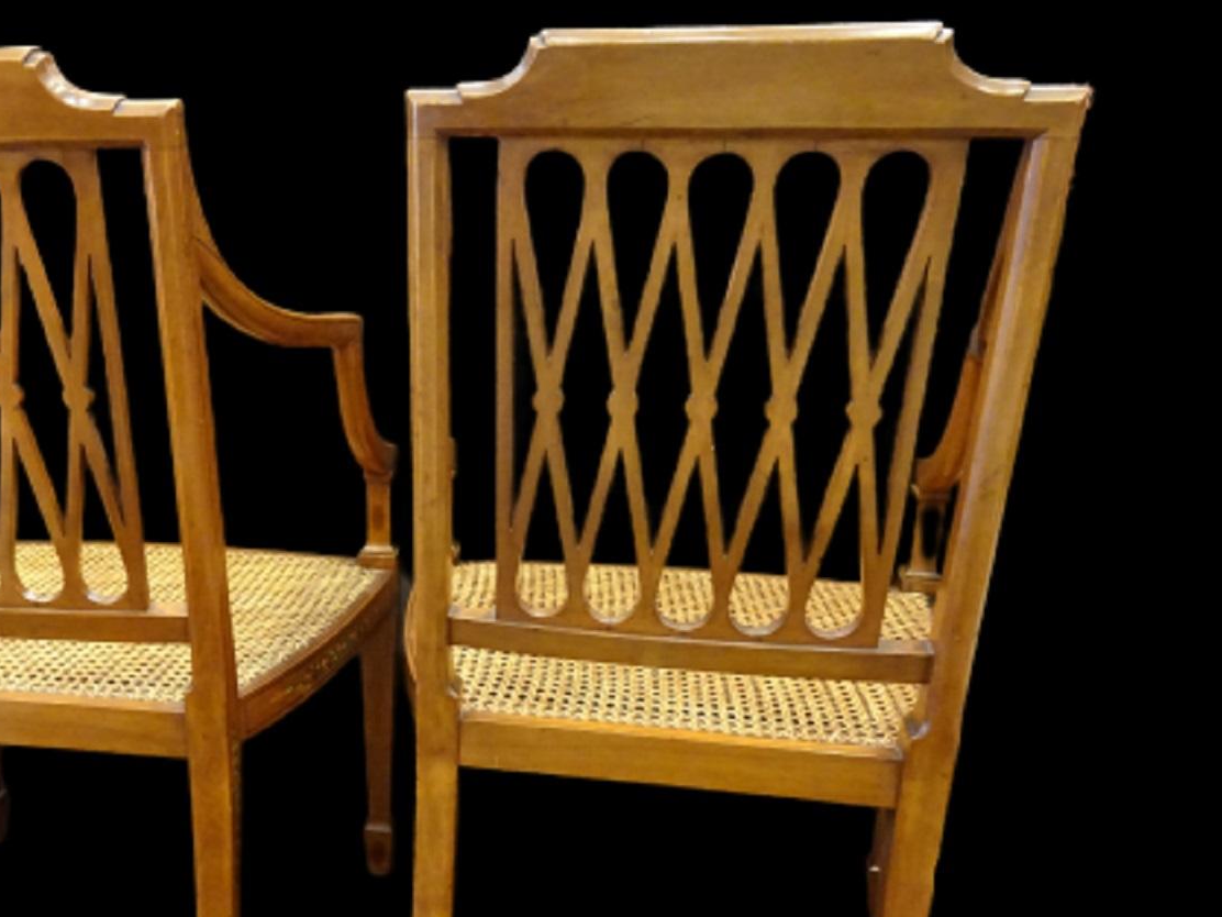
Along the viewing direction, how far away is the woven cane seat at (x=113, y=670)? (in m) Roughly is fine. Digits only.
1.44
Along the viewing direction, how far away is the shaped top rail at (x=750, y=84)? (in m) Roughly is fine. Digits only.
1.11
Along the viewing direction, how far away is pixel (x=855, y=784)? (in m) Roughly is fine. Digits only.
1.30
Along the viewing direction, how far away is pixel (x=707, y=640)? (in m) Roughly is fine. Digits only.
1.28
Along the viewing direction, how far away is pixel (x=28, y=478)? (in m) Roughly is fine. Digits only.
1.32
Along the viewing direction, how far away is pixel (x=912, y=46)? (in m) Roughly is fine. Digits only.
1.08
